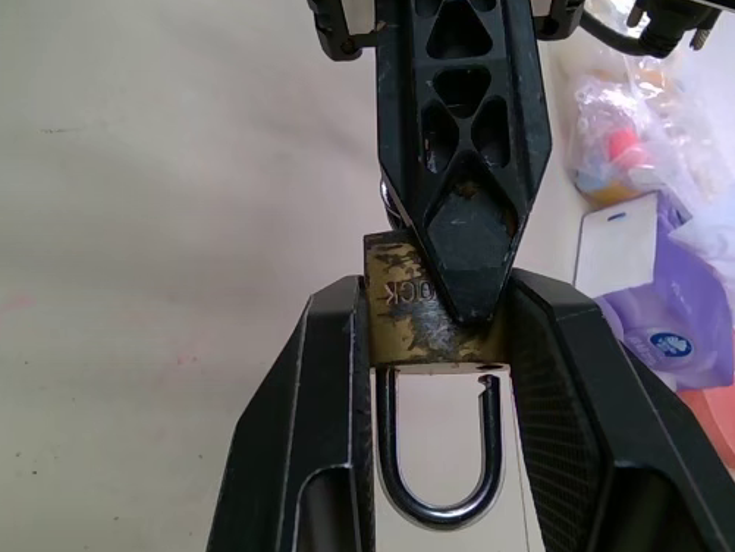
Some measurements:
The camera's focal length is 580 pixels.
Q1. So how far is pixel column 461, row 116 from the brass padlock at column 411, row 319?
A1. About 3.7 centimeters.

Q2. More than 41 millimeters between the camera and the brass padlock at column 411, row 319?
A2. Yep.

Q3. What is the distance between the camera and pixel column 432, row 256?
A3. Roughly 9.3 centimeters.

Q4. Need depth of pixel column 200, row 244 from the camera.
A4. About 21.4 centimeters from the camera.

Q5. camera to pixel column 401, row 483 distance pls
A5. Around 9.0 centimeters.

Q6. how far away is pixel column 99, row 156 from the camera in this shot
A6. Its depth is about 19.6 centimeters.

